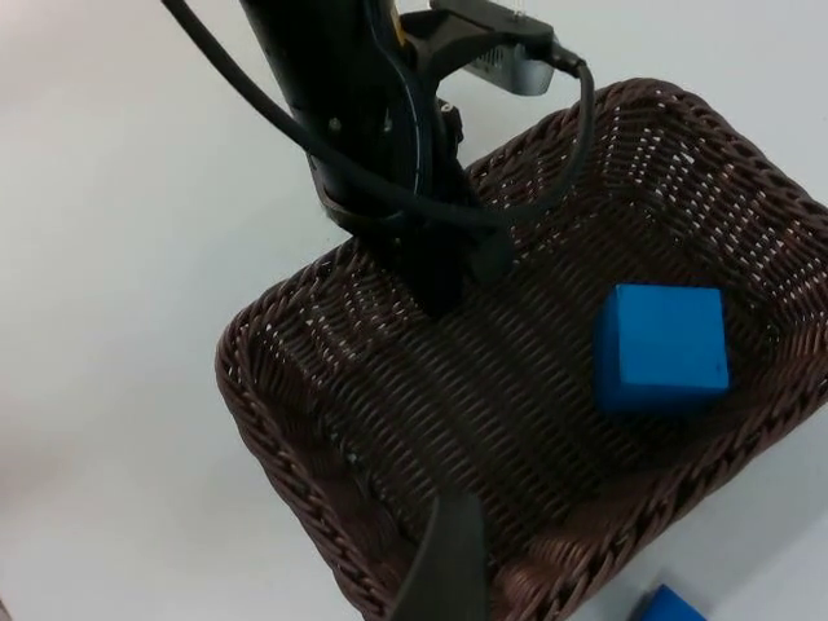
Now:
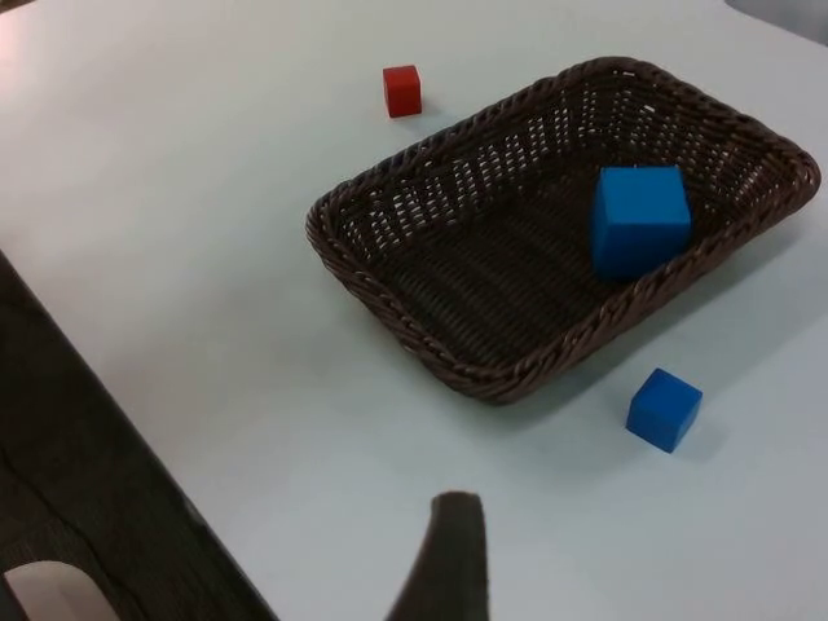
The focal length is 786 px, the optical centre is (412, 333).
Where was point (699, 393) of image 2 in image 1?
out of view
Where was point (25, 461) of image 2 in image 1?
out of view
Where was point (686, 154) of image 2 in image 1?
[727, 228]
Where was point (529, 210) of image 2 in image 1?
[518, 289]
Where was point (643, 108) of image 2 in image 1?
[678, 154]
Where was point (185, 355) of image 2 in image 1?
[66, 496]
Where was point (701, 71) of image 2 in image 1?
[754, 57]
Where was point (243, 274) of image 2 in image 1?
[145, 367]
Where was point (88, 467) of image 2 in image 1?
hidden
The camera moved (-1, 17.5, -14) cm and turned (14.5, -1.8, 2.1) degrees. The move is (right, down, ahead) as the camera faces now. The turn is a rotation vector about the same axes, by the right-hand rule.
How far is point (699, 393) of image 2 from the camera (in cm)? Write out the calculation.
Match in image 1: out of view, so can't triangulate
Depth by eye ~ 44.3 cm
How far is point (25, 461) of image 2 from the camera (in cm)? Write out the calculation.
Match in image 1: out of view, so can't triangulate
Depth by eye ~ 137.9 cm
